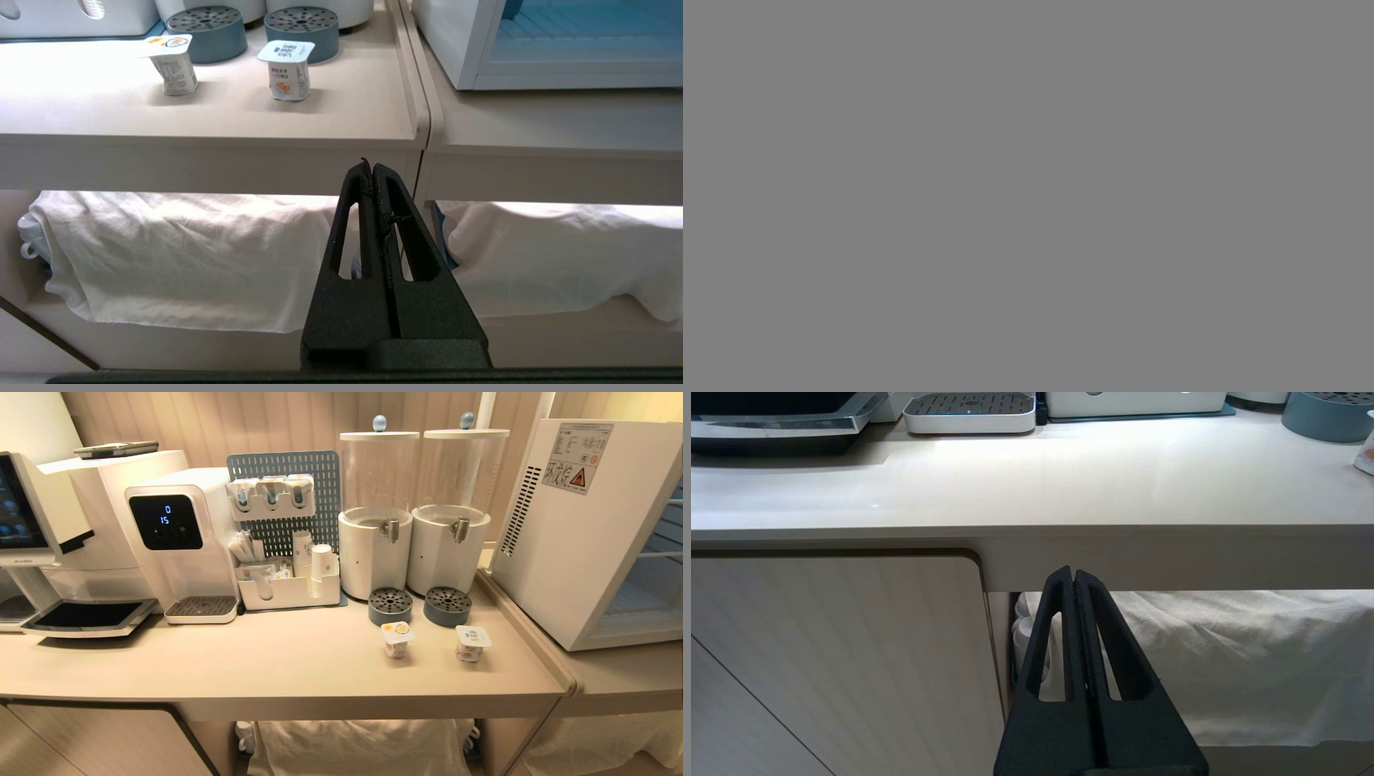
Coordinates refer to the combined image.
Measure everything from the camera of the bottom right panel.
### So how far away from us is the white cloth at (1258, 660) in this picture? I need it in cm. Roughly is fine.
In this image, the depth of the white cloth at (1258, 660) is roughly 73 cm.

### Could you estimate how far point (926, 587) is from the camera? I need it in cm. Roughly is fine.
Point (926, 587) lies at roughly 47 cm from the camera.

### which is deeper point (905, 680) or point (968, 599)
Of point (905, 680) and point (968, 599), the one with the larger depth is point (905, 680).

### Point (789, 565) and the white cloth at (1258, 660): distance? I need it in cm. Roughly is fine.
Taking depth into account, point (789, 565) and the white cloth at (1258, 660) are 77 cm apart.

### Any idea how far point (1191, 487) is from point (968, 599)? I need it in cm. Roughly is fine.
Going straight from point (1191, 487) to point (968, 599) covers 30 cm.

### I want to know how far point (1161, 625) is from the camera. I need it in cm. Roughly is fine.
Measured from the camera, point (1161, 625) is 74 cm away.

